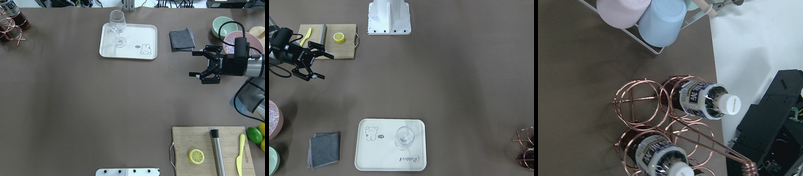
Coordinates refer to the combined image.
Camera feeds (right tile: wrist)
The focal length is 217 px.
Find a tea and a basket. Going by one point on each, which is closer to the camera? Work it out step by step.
Tea: at (701, 100), depth ≈ 33.5 cm
Basket: at (670, 125), depth ≈ 48.0 cm
Depths: 33.5 < 48.0
Closer: tea
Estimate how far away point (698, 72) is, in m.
0.535
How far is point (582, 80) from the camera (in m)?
0.424
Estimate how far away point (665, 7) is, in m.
0.331
